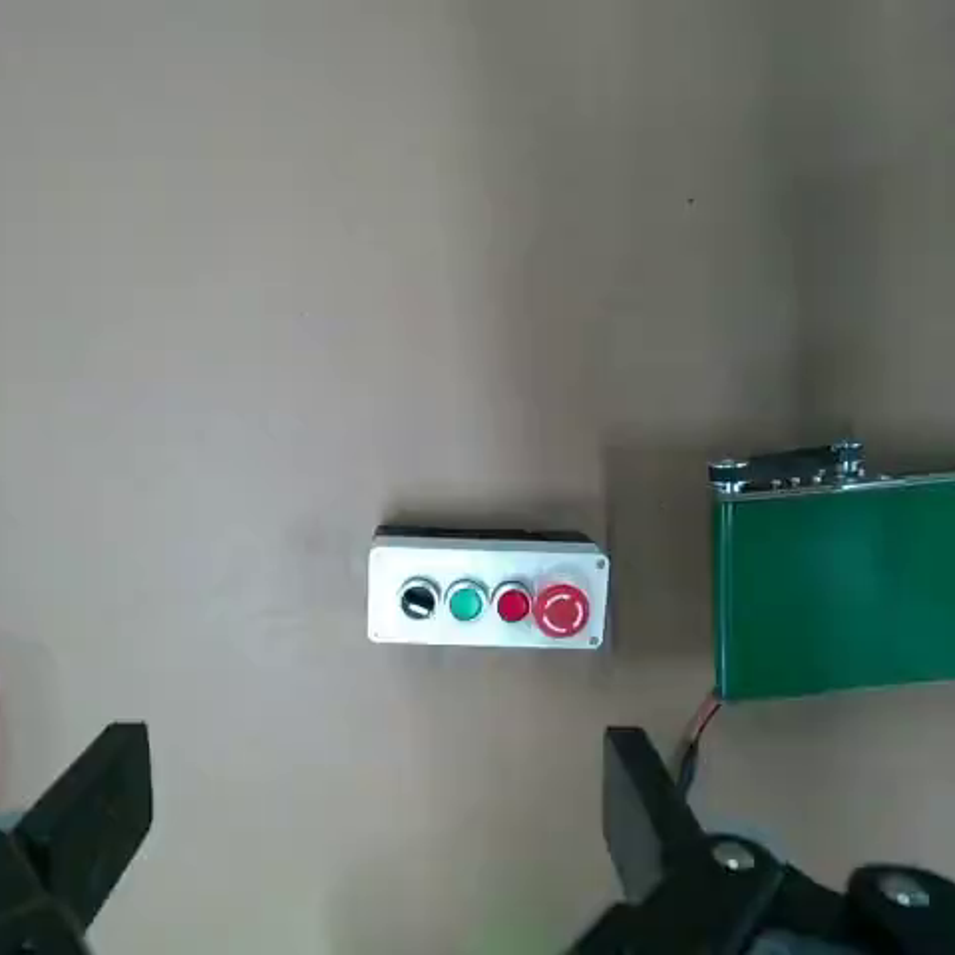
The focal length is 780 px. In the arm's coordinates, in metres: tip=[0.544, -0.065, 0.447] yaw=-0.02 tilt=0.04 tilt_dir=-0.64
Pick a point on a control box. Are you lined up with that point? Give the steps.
Control box: pixel (456, 587)
Where the gripper would land: (401, 466)
Error right in the image ≈ 0.039 m
Error up in the image ≈ -0.077 m
Image right, in the arm's axes = (cos(yaw), sin(yaw)) = (cos(-0.02), sin(-0.02)) = (1.000, -0.020)
Image up, in the arm's axes = (-sin(yaw), cos(yaw)) = (0.020, 1.000)
Move = error right · image right + error up · image up = 0.039 · (1.000, -0.020) + (-0.077) · (0.020, 1.000) = (0.037, -0.078) m
New position = tip + move = (0.544, -0.065) + (0.037, -0.078) = (0.581, -0.143) m
Distance to move = √(0.037² + (-0.078)²) = 0.086 m
Lined up (within 0.02 m)? 0.086 ≥ 0.02, so no
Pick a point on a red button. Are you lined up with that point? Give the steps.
Red button: pixel (564, 611)
Where the gripper would land: (401, 466)
Error right in the image ≈ 0.112 m
Error up in the image ≈ -0.091 m
Image right, in the arm's axes = (cos(yaw), sin(yaw)) = (cos(-0.02), sin(-0.02)) = (1.000, -0.020)
Image up, in the arm's axes = (-sin(yaw), cos(yaw)) = (0.020, 1.000)
Move = error right · image right + error up · image up = 0.112 · (1.000, -0.020) + (-0.091) · (0.020, 1.000) = (0.110, -0.093) m
New position = tip + move = (0.544, -0.065) + (0.110, -0.093) = (0.654, -0.158) m
Distance to move = √(0.110² + (-0.093)²) = 0.144 m
Lined up (within 0.02 m)? 0.144 ≥ 0.02, so no
